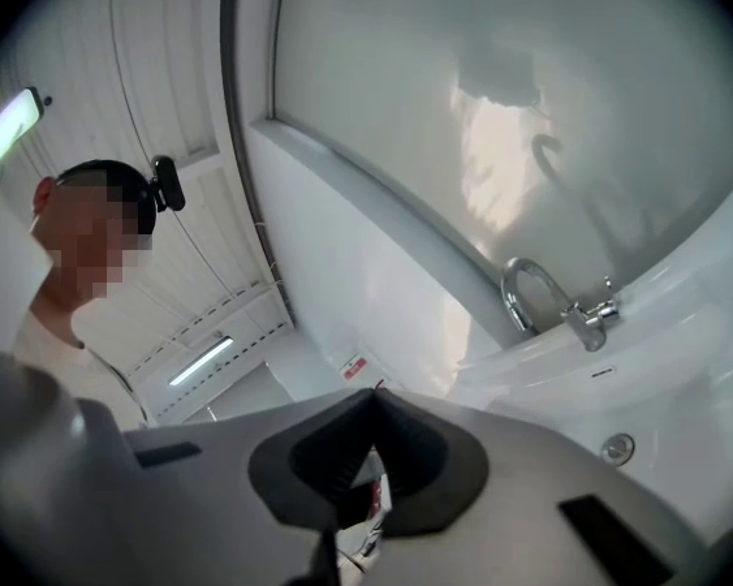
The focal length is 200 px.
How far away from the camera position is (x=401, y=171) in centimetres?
61.2

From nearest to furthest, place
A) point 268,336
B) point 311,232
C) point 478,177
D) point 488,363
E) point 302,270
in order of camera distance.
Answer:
point 478,177
point 488,363
point 311,232
point 302,270
point 268,336

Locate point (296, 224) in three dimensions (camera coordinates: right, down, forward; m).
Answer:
(-0.452, -0.437, 1.187)

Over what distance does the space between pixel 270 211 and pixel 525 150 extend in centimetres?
171.7

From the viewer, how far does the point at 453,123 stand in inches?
15.66

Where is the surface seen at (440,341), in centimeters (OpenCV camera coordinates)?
(28.6, 18.9, 71.9)

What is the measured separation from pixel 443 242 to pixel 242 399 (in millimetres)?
4964

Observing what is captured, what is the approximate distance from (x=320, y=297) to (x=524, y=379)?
5.038 ft

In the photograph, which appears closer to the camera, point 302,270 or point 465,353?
point 465,353

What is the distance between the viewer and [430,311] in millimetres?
672

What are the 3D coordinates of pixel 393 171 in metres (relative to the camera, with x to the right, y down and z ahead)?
(0.096, -0.439, 0.637)

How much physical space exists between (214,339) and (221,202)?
2472 millimetres

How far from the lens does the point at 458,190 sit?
0.506 m

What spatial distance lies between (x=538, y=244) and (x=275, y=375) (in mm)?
4459

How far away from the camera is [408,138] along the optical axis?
51.9cm

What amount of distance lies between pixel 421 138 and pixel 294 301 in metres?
2.794

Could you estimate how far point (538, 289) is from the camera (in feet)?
1.511

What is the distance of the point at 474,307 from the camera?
0.541m

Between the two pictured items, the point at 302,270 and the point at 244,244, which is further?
the point at 244,244

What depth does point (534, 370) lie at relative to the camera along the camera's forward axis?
14.64 inches

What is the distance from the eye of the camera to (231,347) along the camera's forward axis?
3495 millimetres

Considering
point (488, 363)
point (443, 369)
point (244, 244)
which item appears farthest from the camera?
point (244, 244)

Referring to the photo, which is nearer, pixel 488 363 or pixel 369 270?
pixel 488 363
